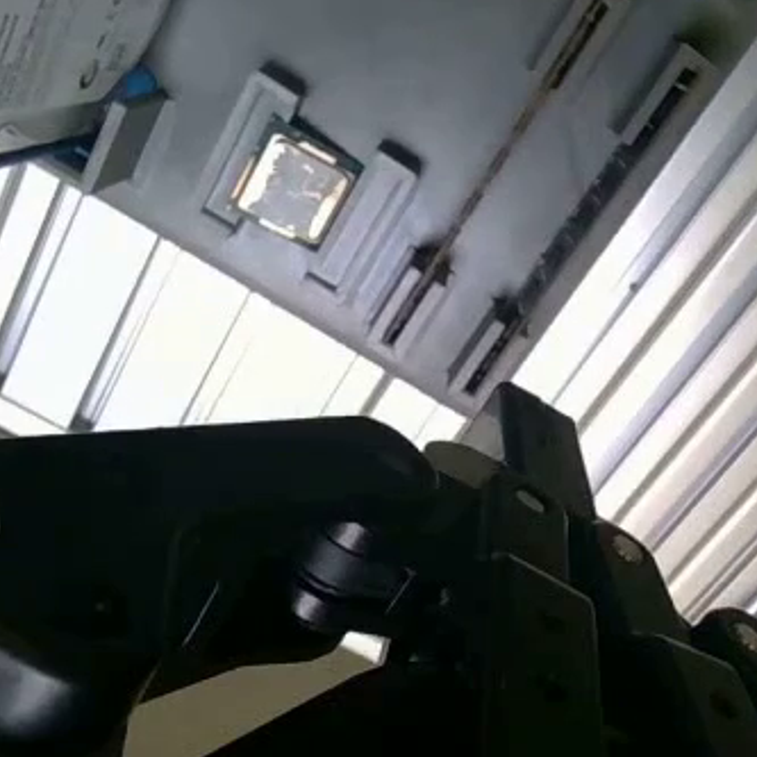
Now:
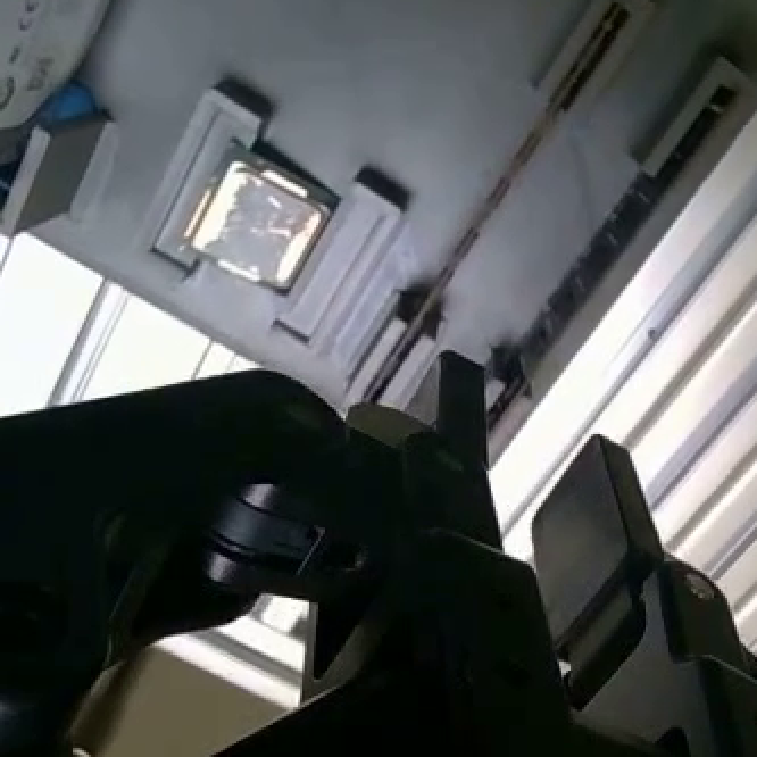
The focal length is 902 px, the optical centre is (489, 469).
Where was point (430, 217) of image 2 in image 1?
[440, 182]
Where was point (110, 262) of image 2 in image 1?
[165, 221]
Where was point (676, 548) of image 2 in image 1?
[655, 479]
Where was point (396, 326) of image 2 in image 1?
[411, 274]
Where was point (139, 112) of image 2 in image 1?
[191, 92]
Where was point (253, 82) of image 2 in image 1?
[292, 66]
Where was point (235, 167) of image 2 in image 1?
[275, 138]
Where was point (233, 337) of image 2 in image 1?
[269, 287]
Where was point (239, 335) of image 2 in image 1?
[275, 285]
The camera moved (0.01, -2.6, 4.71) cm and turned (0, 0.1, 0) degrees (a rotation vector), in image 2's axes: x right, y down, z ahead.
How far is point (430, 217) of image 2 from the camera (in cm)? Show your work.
Match in image 1: (440, 182)
Lens distortion: small
With the camera's turn undone = (440, 182) rotated by (0, -0.1, 0) degrees = (438, 182)
Parallax in y = 182 - 217 = -35 px
Pixels from centre = 182 - 469 = -287 px
Depth = (focal length · move down - pixels from centre · move ahead) / parallax = (902 · (-2.6) - (-287) · 4.71) / (-35) = (-2345.2 - (-1351.77)) / (-35) = -993.43 / (-35) = 28.4 cm
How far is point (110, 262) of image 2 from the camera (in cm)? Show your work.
Match in image 1: (165, 221)
Lens distortion: small
With the camera's turn undone = (165, 221) rotated by (0, -0.1, 0) degrees = (163, 221)
Parallax in x = 163 - 110 = 53 px
Pixels from centre = 163 - 489 = -326 px
Depth = (focal length · move right - pixels from centre · move ahead) / parallax = (902 · 0.01 - (-326) · 4.71) / 53 = (9.02 - (-1535.46)) / 53 = 1544.48 / 53 = 29.1 cm
